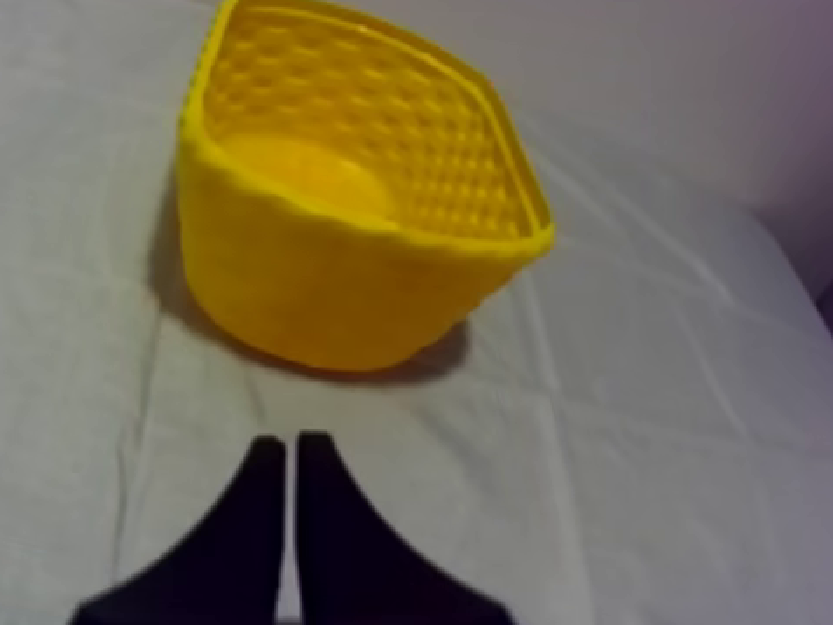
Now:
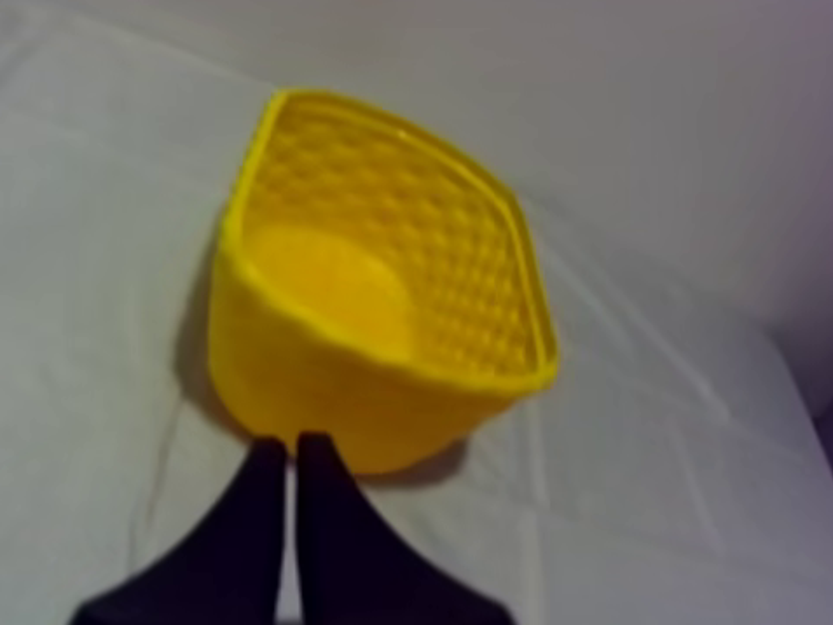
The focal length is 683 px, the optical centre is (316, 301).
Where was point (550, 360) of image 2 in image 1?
[545, 227]
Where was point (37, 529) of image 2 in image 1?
[20, 465]
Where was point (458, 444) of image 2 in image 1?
[457, 331]
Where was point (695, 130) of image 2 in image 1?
[661, 13]
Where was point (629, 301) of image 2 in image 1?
[615, 189]
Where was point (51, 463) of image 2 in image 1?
[29, 394]
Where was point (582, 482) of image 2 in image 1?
[592, 367]
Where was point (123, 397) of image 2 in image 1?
[98, 318]
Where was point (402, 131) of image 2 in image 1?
[361, 25]
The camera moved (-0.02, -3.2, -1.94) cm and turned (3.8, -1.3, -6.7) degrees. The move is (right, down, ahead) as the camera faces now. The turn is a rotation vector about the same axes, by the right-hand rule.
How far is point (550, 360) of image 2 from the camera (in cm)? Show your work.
Match in image 1: (545, 227)
Lens distortion: too large to triangulate
Depth ≈ 33.1 cm
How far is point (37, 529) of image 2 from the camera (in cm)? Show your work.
Match in image 1: (20, 465)
Lens distortion: too large to triangulate
Depth ≈ 27.6 cm
